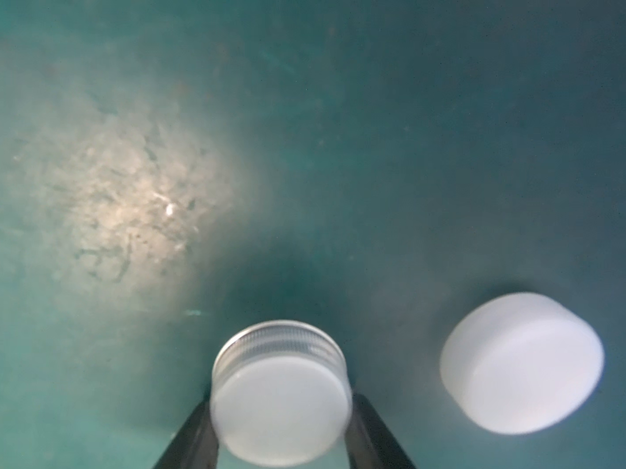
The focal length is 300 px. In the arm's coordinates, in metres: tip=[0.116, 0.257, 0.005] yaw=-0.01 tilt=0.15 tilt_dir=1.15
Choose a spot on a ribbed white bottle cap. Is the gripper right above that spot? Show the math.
Ribbed white bottle cap: pixel (280, 403)
Where the gripper would land: (274, 417)
Error right in the image ≈ 0.001 m
Error up in the image ≈ 0.017 m
Image right, in the arm's axes = (cos(yaw), sin(yaw)) = (cos(-0.01), sin(-0.01)) = (1.000, -0.010)
Image up, in the arm's axes = (-sin(yaw), cos(yaw)) = (0.010, 1.000)
Move = error right · image right + error up · image up = 0.001 · (1.000, -0.010) + 0.017 · (0.010, 1.000) = (0.001, 0.017) m
Target = tip + move = (0.116, 0.257) + (0.001, 0.017) = (0.117, 0.274) m
Distance to move = √(0.001² + 0.017²) = 0.017 m
Lined up (within 0.02 m)? 0.017 < 0.02, so yes
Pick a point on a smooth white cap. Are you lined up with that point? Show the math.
Smooth white cap: pixel (521, 362)
Where the gripper would land: (274, 417)
Error right in the image ≈ 0.062 m
Error up in the image ≈ 0.029 m
Image right, in the arm's axes = (cos(yaw), sin(yaw)) = (cos(-0.01), sin(-0.01)) = (1.000, -0.010)
Image up, in the arm's axes = (-sin(yaw), cos(yaw)) = (0.010, 1.000)
Move = error right · image right + error up · image up = 0.062 · (1.000, -0.010) + 0.029 · (0.010, 1.000) = (0.062, 0.028) m
Target = tip + move = (0.116, 0.257) + (0.062, 0.028) = (0.178, 0.285) m
Distance to move = √(0.062² + 0.028²) = 0.068 m
Lined up (within 0.02 m)? 0.068 ≥ 0.02, so no
